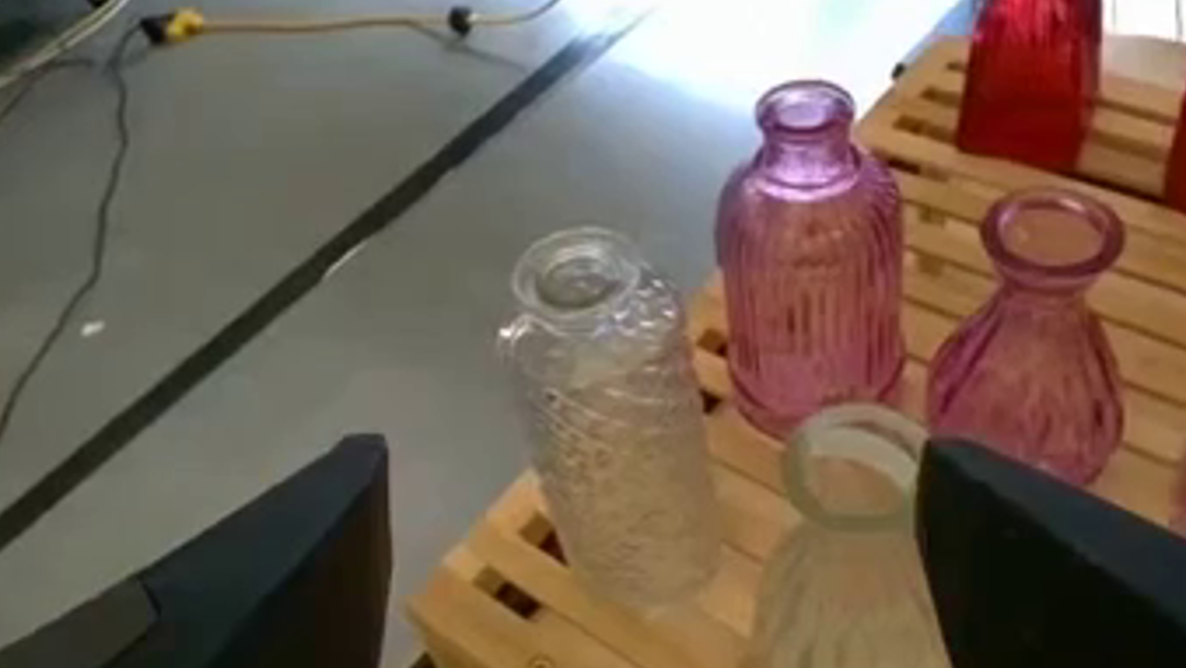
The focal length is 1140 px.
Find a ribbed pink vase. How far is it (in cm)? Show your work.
Position in the image: (806, 208)
Edges: (722, 260), (900, 255)
Size in pixels = √((900 − 722)² + (260 − 255)²) = 178 px
Actual size ≈ 5.9 cm
Distance = focal length × actual size / size in pixels = 1140 × 5.9 / 178 = 37.8 cm
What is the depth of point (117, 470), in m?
1.855
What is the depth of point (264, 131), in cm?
252.8
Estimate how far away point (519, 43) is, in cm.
261.1
